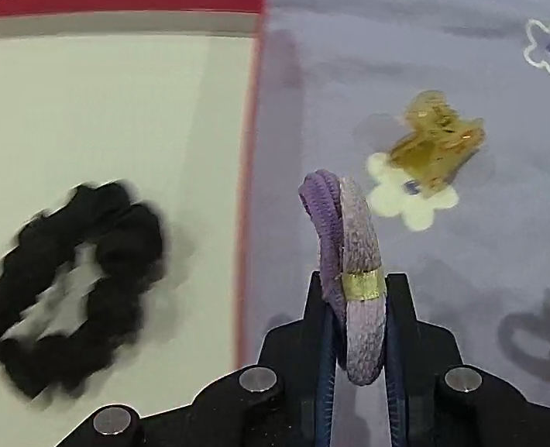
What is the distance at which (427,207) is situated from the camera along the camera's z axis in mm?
206

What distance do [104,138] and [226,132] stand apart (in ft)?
0.188

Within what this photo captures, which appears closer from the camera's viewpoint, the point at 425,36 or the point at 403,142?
the point at 403,142

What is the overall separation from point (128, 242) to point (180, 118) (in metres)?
0.074

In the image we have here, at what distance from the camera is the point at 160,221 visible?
174 mm

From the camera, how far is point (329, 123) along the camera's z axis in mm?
219

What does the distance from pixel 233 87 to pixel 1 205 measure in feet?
0.406

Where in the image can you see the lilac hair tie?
(354, 277)

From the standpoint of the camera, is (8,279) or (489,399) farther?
(8,279)

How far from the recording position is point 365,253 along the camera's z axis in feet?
0.351

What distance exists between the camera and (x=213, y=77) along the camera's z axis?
0.224m

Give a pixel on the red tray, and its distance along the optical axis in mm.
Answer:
(245, 91), 222 mm

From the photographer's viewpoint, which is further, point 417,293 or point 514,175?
point 514,175

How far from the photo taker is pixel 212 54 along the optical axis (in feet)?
0.757

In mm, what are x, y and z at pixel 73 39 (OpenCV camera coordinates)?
(-114, -95, 232)

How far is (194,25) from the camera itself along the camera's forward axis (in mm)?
231

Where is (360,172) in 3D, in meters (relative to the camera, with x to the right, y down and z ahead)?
(0.038, -0.023, 0.211)

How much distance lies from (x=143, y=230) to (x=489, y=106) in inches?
7.18

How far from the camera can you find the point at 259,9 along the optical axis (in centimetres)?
21.9
